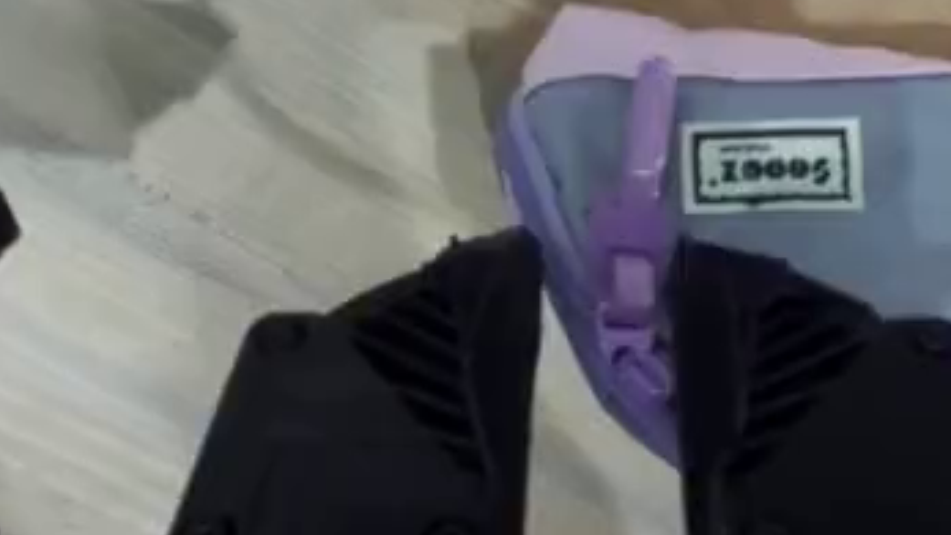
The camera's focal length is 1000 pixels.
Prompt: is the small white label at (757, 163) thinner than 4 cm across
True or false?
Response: True.

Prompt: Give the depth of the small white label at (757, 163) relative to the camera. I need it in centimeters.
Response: 20.8 cm.

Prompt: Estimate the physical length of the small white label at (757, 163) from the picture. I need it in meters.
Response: 0.037 m.

